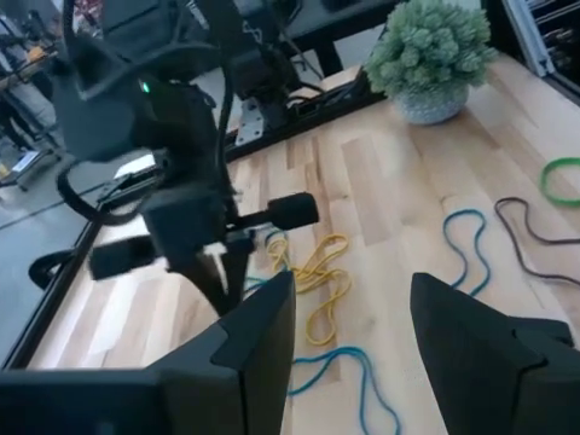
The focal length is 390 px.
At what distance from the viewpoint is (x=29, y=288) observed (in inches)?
99.75

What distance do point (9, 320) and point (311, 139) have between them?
8.184 ft

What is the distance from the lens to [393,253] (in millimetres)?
384

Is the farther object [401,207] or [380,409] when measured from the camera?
[401,207]

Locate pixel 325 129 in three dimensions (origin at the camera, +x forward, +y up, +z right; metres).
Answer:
(0.622, 0.139, 0.058)

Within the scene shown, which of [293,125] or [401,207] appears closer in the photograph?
[401,207]

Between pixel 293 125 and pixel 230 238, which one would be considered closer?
pixel 230 238

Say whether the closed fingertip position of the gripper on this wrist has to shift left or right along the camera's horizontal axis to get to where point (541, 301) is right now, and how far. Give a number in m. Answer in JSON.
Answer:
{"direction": "right", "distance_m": 0.175}

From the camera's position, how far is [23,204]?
12.116ft

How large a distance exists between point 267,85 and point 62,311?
17.53 inches

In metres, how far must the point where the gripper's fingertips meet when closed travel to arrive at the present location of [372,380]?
0.225

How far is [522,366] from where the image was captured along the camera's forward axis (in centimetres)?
5.6

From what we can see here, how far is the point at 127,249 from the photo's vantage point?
32.0cm

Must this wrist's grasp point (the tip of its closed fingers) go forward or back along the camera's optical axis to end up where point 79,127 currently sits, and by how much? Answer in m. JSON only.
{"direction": "forward", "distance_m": 0.143}

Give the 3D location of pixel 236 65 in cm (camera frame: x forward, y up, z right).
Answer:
(56.5, 21.6, -7.5)

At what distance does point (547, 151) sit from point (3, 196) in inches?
190.44

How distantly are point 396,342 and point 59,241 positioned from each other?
10.066 ft

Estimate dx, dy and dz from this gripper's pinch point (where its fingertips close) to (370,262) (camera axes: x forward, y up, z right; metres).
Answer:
(0.280, -0.025, 0.063)

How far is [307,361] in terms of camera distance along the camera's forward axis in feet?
1.110

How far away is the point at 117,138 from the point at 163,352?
0.861 feet

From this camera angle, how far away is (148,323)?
0.470m

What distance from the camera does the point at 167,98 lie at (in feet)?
0.906

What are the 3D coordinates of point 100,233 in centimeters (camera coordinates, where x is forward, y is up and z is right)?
(69.0, -2.8, -32.1)

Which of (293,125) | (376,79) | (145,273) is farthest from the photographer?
(293,125)

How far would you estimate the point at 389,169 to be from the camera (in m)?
0.481

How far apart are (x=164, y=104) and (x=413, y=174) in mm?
296

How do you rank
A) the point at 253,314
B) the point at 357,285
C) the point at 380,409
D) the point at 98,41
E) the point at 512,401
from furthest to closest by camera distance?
the point at 357,285 → the point at 380,409 → the point at 98,41 → the point at 253,314 → the point at 512,401
